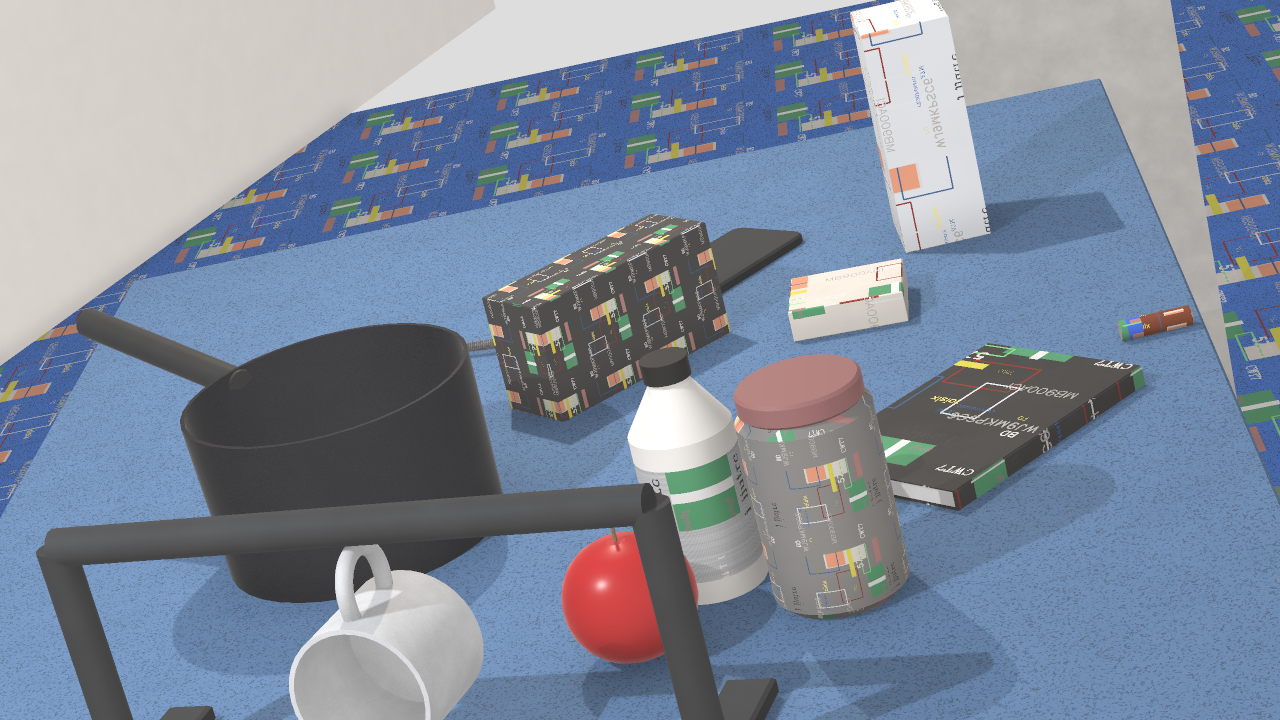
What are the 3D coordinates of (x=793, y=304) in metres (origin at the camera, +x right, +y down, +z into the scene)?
(0.114, -0.041, 2.136)

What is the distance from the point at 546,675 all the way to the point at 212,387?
0.398 metres

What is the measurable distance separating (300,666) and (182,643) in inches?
12.38

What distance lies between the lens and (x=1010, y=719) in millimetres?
1548

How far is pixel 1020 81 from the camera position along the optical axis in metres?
3.244

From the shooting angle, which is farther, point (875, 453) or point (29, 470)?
point (29, 470)

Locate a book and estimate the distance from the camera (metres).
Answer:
(993, 419), 1.885 metres

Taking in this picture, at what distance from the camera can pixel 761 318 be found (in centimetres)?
219.4

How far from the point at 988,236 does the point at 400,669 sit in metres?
0.773

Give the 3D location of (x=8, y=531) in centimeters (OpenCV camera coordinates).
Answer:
(-47.0, 12.8, 214.2)

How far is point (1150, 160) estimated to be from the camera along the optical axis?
327.4 centimetres

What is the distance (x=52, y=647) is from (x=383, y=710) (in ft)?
1.232

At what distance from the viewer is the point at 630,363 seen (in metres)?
2.122

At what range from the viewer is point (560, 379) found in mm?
2082

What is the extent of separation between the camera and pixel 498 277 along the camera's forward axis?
2426 mm

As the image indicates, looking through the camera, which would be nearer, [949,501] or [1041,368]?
[949,501]

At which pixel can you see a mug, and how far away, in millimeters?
(399, 624), 1576 millimeters

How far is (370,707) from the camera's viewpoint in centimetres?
164.1

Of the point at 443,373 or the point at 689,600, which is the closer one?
the point at 689,600
